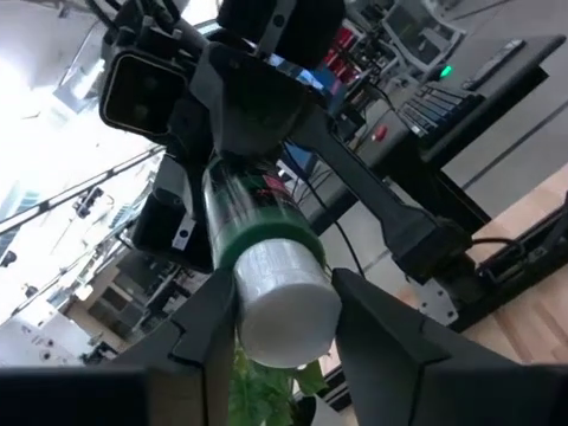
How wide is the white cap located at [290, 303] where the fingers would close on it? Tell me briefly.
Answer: My estimate is 24 millimeters.
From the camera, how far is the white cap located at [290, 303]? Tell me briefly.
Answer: Approximately 89 millimeters.
